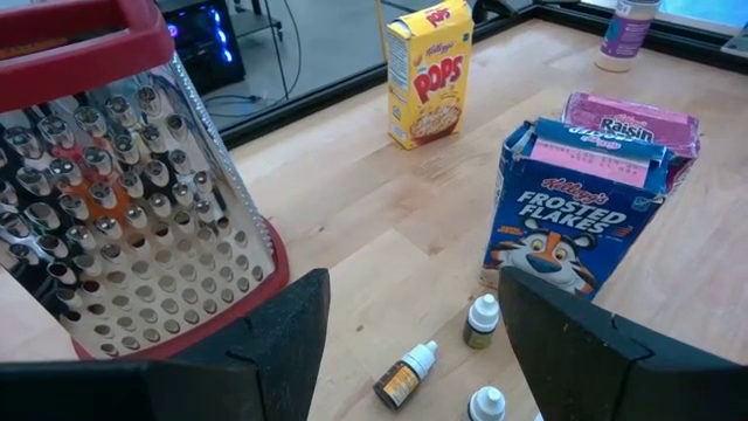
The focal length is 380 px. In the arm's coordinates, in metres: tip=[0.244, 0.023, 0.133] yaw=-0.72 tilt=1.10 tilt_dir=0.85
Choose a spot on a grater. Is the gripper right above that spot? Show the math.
Grater: at (117, 211)
Going straight down, the gripper lands: below the image
Offset right in the image ≈ -0.139 m
Offset up in the image ≈ 0.068 m
Image right, in the arm's axes = (cos(yaw), sin(yaw)) = (cos(-0.72), sin(-0.72)) = (0.752, -0.659)
Image up, in the arm's axes = (-sin(yaw), cos(yaw)) = (0.659, 0.752)
Move = offset right * image right + offset up * image up = -0.139 * (0.752, -0.659) + 0.068 * (0.659, 0.752) = (-0.060, 0.143) m
New position = tip + move = (0.244, 0.023) + (-0.060, 0.143) = (0.184, 0.166) m
Length of the move = sqrt((-0.060)^2 + 0.143^2) = 0.155 m
Lined up (within 0.02 m)? 0.155 >= 0.02, so no
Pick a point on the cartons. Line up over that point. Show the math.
Cartons: at (561, 222)
Going straight down, the gripper lands: below the image
Offset right in the image ≈ 0.093 m
Offset up in the image ≈ 0.082 m
Image right, in the arm's axes = (cos(yaw), sin(yaw)) = (cos(-0.72), sin(-0.72)) = (0.752, -0.659)
Image up, in the arm's axes = (-sin(yaw), cos(yaw)) = (0.659, 0.752)
Move = offset right * image right + offset up * image up = 0.093 * (0.752, -0.659) + 0.082 * (0.659, 0.752) = (0.124, 0.000) m
New position = tip + move = (0.244, 0.023) + (0.124, 0.000) = (0.368, 0.023) m
Length of the move = sqrt(0.124^2 + 0.000^2) = 0.124 m
Lined up before the move (within 0.02 m)? 0.124 >= 0.02, so no
